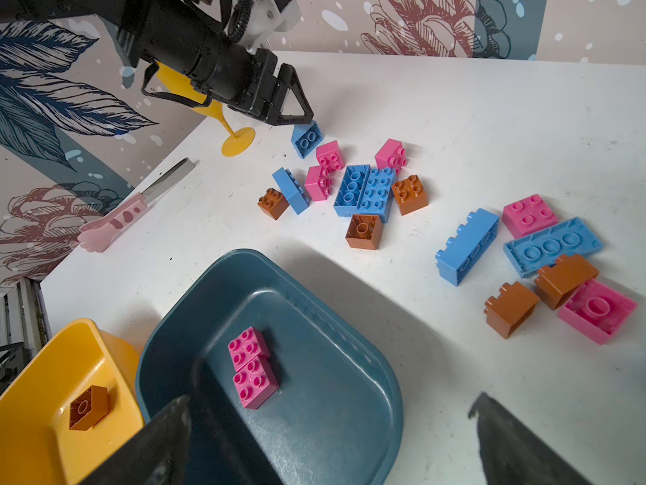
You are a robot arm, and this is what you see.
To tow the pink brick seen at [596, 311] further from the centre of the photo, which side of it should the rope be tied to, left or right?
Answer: Right.
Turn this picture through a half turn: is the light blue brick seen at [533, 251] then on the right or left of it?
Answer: Left.
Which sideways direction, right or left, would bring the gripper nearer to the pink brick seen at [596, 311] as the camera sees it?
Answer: Right.
